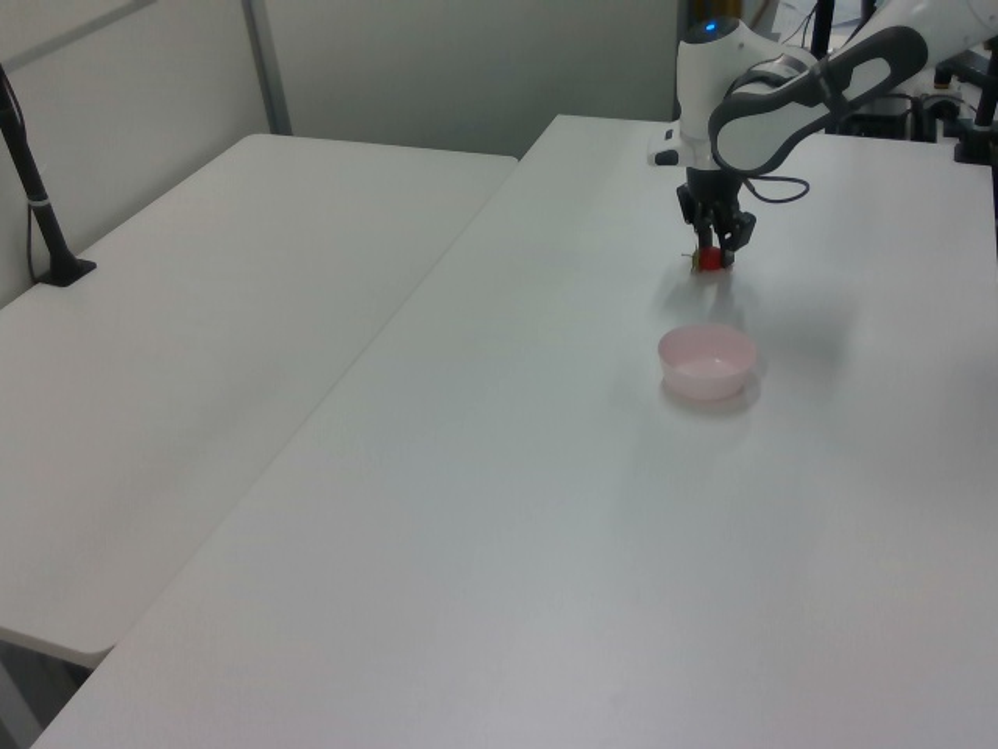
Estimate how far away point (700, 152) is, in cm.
123.7
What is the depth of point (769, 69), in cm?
112.1
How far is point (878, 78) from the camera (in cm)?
99.3
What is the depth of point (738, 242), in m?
1.321
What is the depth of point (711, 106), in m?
1.185
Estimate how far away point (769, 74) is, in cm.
111.3
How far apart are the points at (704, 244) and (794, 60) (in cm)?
33.8
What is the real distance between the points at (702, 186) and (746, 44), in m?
0.205
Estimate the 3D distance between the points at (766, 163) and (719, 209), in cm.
21.6
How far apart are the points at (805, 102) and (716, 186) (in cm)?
24.5
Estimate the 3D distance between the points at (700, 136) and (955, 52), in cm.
32.3
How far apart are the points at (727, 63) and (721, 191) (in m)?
0.187
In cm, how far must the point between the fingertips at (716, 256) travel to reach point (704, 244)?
2.6
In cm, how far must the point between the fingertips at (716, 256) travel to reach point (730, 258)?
4.0
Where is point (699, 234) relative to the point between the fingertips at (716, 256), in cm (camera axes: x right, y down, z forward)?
-2.8, -3.1, -1.1
